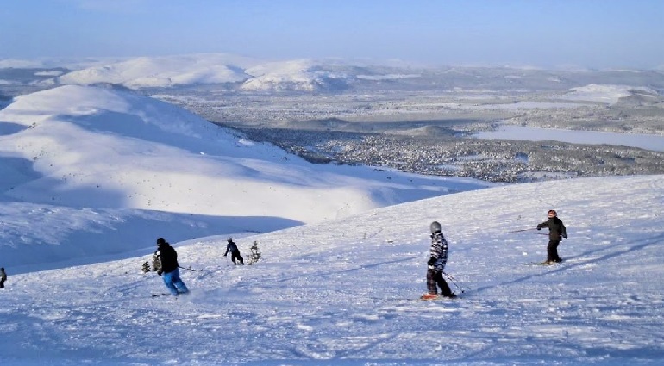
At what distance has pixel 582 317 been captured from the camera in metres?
8.41

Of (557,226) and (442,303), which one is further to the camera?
(557,226)

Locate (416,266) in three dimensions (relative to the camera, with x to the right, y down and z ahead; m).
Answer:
(1.68, 1.66, 13.18)

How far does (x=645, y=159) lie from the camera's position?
56.2 m

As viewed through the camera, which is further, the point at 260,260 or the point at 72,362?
the point at 260,260

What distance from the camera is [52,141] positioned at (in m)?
45.2

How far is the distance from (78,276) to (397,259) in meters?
7.57

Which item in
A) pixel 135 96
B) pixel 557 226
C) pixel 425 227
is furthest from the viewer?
pixel 135 96

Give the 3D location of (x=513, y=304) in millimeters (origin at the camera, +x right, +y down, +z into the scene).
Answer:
(2550, 1708, 9336)

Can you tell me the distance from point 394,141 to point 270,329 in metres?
65.1

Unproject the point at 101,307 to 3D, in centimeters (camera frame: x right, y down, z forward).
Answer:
(-370, 200, 1065)

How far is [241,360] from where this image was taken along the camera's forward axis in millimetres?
6977

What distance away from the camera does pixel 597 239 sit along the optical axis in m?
14.1

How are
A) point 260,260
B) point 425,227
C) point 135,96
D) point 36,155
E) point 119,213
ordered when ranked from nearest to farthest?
point 260,260
point 425,227
point 119,213
point 36,155
point 135,96

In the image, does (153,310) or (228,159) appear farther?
(228,159)

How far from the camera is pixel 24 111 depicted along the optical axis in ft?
205

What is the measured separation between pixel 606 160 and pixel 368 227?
142ft

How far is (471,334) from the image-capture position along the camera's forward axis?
304 inches

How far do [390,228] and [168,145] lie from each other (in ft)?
111

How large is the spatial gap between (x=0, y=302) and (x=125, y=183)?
2717cm

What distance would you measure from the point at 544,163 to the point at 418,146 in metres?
15.6

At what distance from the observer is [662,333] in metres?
7.50

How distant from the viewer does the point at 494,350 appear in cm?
704
